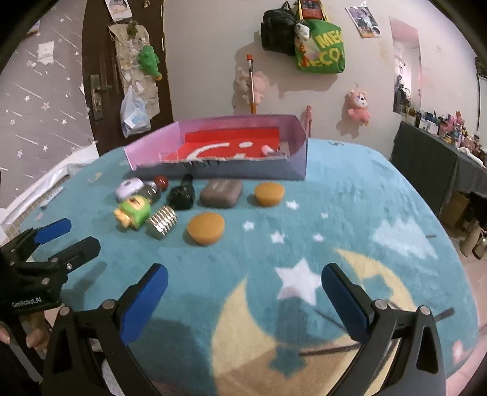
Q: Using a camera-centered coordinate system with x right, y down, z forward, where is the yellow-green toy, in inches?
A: (-5.0, 0.0, 7.3)
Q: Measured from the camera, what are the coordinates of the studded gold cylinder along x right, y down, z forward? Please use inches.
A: (-3.3, 0.5, 7.1)
